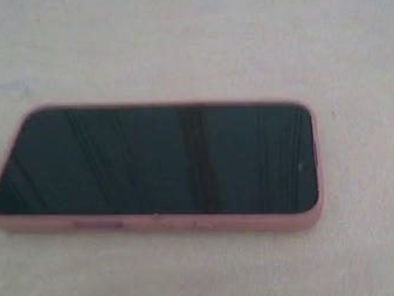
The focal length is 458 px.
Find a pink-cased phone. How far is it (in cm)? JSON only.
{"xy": [155, 163], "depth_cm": 21.2}
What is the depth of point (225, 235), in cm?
20.0
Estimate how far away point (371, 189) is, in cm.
21.1
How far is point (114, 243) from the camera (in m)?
0.200
